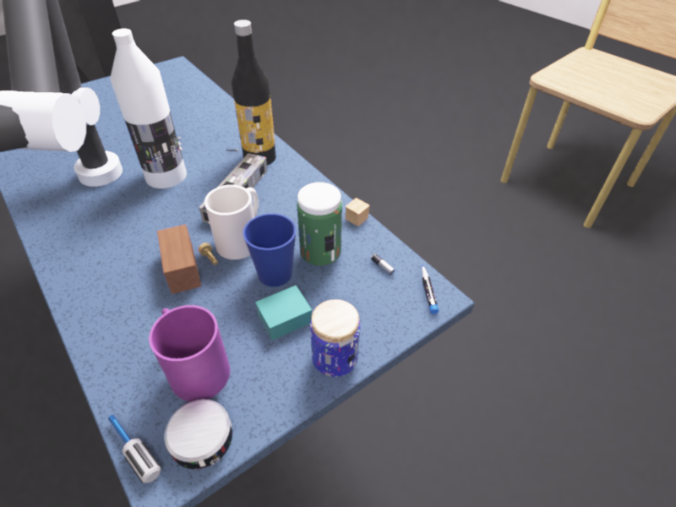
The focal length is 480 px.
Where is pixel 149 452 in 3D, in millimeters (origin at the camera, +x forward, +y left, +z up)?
(627, 246, -261)

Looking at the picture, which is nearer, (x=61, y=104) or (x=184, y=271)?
(x=61, y=104)

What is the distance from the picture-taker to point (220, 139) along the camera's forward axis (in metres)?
1.167

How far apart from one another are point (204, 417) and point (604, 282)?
1509 millimetres

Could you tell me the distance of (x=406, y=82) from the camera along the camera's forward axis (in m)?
2.663

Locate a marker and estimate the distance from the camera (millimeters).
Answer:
[429,292], 821 millimeters

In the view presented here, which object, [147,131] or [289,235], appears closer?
[289,235]

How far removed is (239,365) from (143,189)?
1.650 feet

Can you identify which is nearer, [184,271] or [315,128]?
[184,271]

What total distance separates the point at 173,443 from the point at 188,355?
15.4 centimetres

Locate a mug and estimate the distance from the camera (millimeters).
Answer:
(187,340), 725 millimeters

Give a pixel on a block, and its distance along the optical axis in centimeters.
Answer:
(178,258), 81.2 centimeters

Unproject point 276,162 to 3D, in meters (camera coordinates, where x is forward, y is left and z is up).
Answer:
(1.102, 0.141, 0.209)

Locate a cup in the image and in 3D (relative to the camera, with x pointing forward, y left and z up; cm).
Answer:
(270, 237), at (84.6, 11.9, 2.9)

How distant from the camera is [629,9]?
5.692 ft

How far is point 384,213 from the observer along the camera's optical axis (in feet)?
6.242

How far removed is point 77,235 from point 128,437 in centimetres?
46.2

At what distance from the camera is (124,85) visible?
0.865m

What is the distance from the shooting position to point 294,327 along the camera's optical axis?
2.548 ft

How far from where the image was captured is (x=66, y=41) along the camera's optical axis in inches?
34.36

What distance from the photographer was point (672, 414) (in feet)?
4.369
